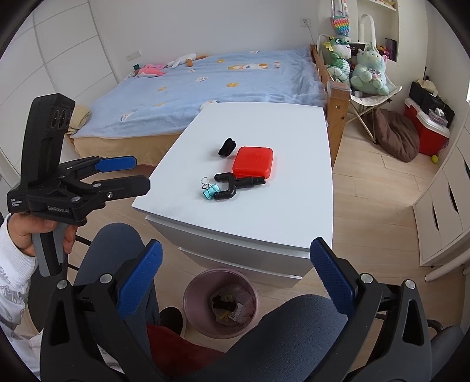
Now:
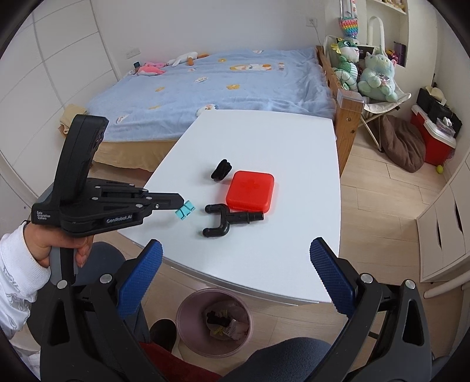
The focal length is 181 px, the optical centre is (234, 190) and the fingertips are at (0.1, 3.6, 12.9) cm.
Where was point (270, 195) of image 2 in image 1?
[271, 164]
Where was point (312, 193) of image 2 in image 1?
[306, 164]
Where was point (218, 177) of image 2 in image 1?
[224, 153]
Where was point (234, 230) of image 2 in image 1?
[240, 193]
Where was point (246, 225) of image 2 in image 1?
[251, 188]
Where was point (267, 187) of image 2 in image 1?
[267, 158]
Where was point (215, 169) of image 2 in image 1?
[221, 147]
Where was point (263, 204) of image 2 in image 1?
[265, 170]
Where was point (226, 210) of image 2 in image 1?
[233, 177]
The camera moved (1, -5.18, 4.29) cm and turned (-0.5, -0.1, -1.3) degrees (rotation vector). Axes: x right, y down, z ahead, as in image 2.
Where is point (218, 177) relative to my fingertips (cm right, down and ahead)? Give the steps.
In image 1: (224, 153)
Lens distortion: small
Corrected for the turn = (224, 153) rotated by (0.5, 0.1, 1.3) degrees = (225, 151)
Disparity in y = 151 - 177 = -26 px
Pixels from centre = 151 - 190 = -39 px
Depth = (focal length * move down - pixels from centre * move ahead) / disparity = (181 * (-5.18) - (-39) * 4.29) / (-26) = (-937.58 - (-167.31)) / (-26) = -770.27 / (-26) = 29.6 cm
Right of the camera ≈ -2.8 cm
Down from the camera ≈ -2.2 cm
From the fingertips = (right, down, depth) - fingertips = (-2.8, -2.2, 29.6) - (0.1, 3.6, 12.9) = (-2.9, -5.8, 16.7) cm
Between the fingers? no
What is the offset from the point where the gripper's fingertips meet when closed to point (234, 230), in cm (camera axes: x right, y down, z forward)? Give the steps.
In image 1: (240, 193)
Lens distortion: small
Corrected for the turn = (240, 193) rotated by (0.5, 0.1, 1.3) degrees = (240, 192)
Disparity in y = 192 - 230 = -38 px
Pixels from centre = 192 - 190 = 2 px
Depth = (focal length * move down - pixels from centre * move ahead) / disparity = (181 * (-5.18) - 2 * 4.29) / (-38) = (-937.58 - 8.58) / (-38) = -946.16 / (-38) = 24.9 cm
Right of the camera = (x - centre x) * depth / focal length = (234 - 234) * 24.9 / 181 = 0.0 cm
Down from the camera = (y - centre y) * depth / focal length = (230 - 190) * 24.9 / 181 = 5.5 cm
From the fingertips = (right, down, depth) - fingertips = (0.0, 5.5, 24.9) - (0.1, 3.6, 12.9) = (-0.1, 1.9, 12.0) cm
Between the fingers? no
